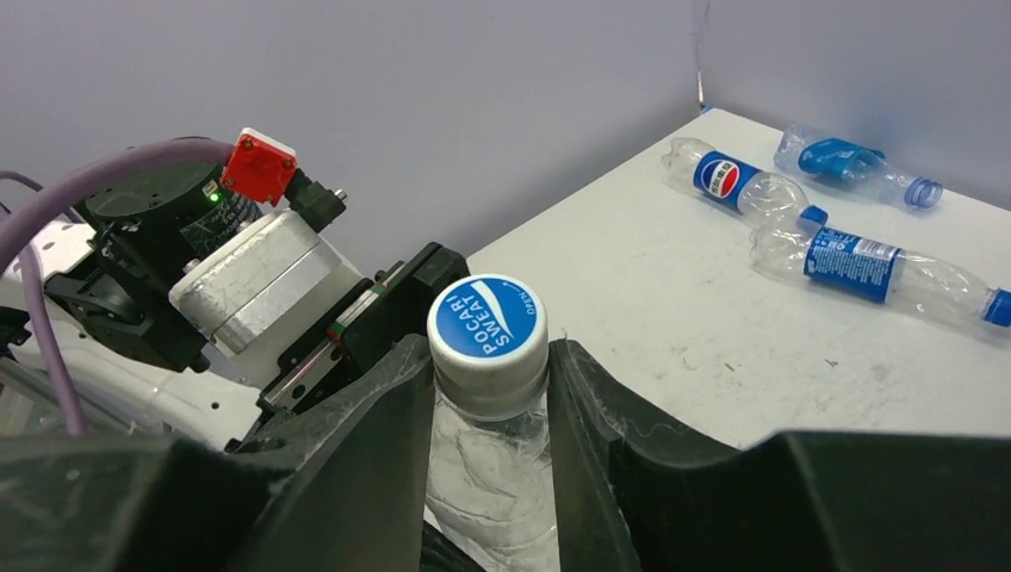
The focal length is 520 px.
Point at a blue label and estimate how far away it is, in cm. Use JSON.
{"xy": [485, 316], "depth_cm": 12.0}
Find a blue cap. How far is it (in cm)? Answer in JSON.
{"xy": [998, 310], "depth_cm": 44.1}
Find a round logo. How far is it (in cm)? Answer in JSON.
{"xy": [721, 172], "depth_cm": 66.4}
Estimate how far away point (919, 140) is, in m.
0.60
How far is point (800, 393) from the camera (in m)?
0.49
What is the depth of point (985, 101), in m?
0.52
